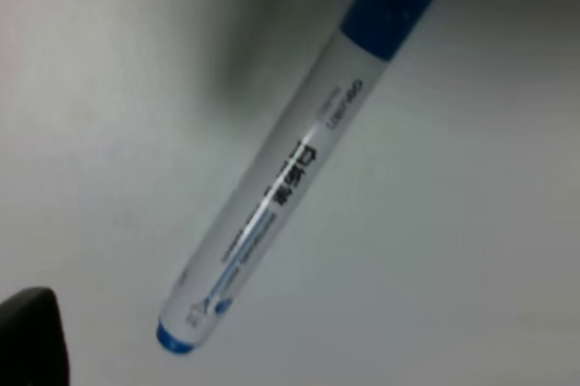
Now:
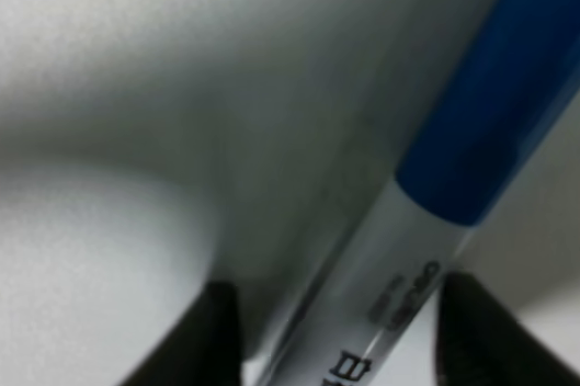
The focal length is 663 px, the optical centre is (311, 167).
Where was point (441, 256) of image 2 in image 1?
[364, 77]
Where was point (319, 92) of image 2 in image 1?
out of view
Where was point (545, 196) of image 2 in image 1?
[439, 62]
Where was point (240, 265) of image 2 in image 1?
[238, 88]
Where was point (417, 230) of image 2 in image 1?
[351, 58]
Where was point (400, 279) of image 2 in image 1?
[338, 90]
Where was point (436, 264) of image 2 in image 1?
[360, 82]
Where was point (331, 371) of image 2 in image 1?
[290, 155]
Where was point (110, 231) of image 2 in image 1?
[157, 50]
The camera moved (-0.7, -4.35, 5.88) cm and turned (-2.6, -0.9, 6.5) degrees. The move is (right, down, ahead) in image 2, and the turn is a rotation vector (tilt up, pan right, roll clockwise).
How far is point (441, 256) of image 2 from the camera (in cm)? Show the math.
Match in image 1: (364, 77)
Lens distortion: small
Without the rotation = (364, 77) rotated by (2.6, 0.9, -6.5) degrees = (363, 40)
Parallax in y = 40 - 256 = -216 px
Pixels from centre = 40 - 167 = -127 px
Depth = (focal length * move down - pixels from centre * move ahead) / parallax = (663 * (-4.35) - (-127) * 5.88) / (-216) = (-2884.05 - (-746.76)) / (-216) = -2137.29 / (-216) = 9.9 cm
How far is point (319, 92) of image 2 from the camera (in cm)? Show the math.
Match in image 1: out of view, so can't triangulate
Depth by eye: about 10.0 cm
